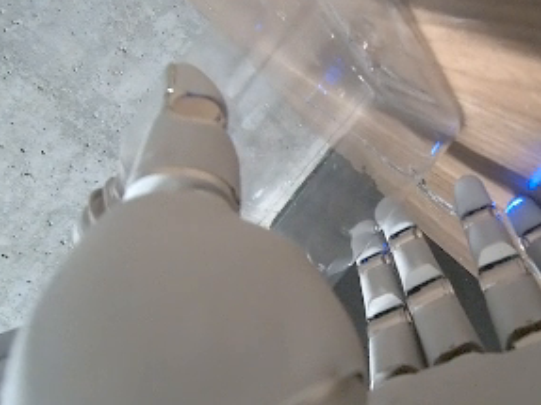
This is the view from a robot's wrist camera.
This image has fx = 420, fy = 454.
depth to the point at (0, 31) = 99.9 cm.
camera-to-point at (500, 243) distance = 10.9 cm.
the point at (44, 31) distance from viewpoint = 101.7 cm.
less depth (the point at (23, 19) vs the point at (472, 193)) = The point at (472, 193).
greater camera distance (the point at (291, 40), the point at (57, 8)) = The point at (57, 8).
